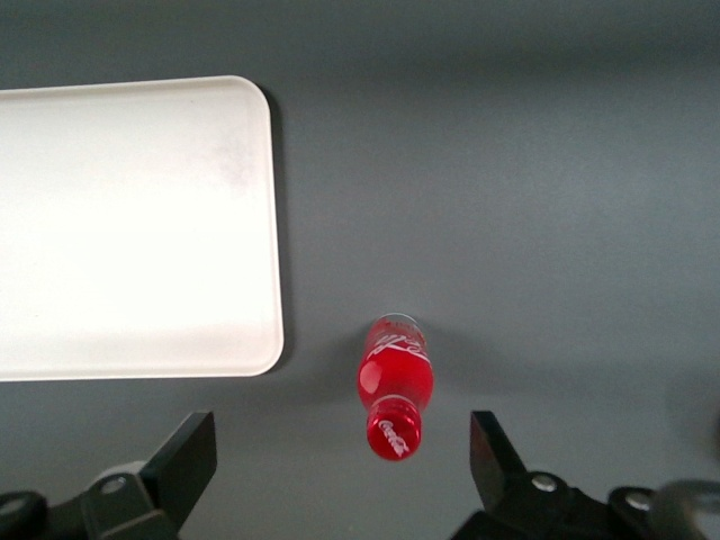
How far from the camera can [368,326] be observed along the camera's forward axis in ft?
1.31

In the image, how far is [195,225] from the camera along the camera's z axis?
1.301 feet

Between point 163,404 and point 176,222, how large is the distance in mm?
176

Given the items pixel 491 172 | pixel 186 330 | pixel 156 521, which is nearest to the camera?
pixel 156 521

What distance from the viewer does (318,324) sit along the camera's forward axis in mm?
401

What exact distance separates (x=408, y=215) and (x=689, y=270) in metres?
0.25

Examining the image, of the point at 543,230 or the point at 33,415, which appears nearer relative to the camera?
the point at 543,230

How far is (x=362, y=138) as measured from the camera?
0.38m

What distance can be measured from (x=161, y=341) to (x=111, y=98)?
0.744ft

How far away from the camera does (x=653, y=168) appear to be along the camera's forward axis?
0.37 meters

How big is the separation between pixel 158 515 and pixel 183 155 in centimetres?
36.8

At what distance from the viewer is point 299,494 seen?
1.373ft

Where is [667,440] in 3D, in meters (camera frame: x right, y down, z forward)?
(0.279, 0.157, 0.397)

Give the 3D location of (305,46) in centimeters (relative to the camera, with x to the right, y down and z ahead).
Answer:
(-5.2, -19.6, 37.6)

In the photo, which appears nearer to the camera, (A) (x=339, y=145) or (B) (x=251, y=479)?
(A) (x=339, y=145)

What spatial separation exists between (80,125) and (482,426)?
0.43 metres

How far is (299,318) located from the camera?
401mm

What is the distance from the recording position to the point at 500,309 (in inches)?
15.41

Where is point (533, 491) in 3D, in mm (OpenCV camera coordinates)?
(36, 47, 92)

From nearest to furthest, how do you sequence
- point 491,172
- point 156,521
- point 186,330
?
point 156,521 < point 491,172 < point 186,330

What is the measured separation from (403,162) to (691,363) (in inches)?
12.50

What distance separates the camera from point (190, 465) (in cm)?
12.2
